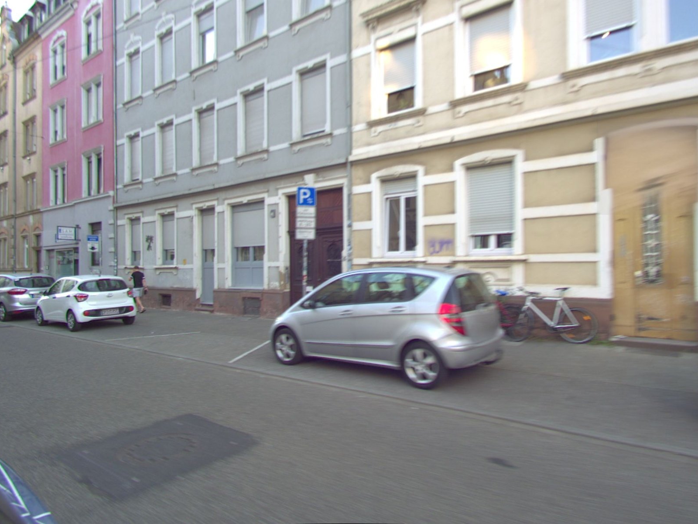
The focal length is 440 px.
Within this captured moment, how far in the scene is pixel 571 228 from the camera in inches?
340

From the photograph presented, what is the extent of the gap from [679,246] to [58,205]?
27445 mm

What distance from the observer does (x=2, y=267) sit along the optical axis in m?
29.3

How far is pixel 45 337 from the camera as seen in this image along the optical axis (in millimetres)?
11324

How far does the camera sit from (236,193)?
581 inches

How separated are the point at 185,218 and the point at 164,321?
173 inches

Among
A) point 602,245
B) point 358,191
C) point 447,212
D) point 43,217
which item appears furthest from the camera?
point 43,217

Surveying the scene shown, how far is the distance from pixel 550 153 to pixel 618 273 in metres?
2.66

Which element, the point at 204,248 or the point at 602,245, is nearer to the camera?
the point at 602,245

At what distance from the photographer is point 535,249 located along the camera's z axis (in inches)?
355

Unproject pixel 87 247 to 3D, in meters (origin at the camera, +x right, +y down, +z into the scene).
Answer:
(-11.63, -0.64, 19.46)

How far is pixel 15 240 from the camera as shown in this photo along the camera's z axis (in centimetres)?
2822

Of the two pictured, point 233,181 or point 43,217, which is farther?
point 43,217

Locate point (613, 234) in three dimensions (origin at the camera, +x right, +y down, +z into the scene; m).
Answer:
(5.01, -0.51, 8.22)

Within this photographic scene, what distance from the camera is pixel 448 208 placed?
33.5ft

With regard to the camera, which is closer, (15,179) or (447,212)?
(447,212)

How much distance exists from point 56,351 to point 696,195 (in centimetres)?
1264

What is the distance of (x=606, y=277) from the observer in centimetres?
826

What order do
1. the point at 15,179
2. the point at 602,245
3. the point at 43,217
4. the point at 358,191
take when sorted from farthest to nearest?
the point at 15,179 > the point at 43,217 > the point at 358,191 > the point at 602,245

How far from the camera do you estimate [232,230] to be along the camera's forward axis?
1519 cm

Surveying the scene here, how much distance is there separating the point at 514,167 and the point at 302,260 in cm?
719

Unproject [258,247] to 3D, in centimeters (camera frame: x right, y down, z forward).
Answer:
(-310, -47, 1497)

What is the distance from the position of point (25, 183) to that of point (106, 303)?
21.2 m
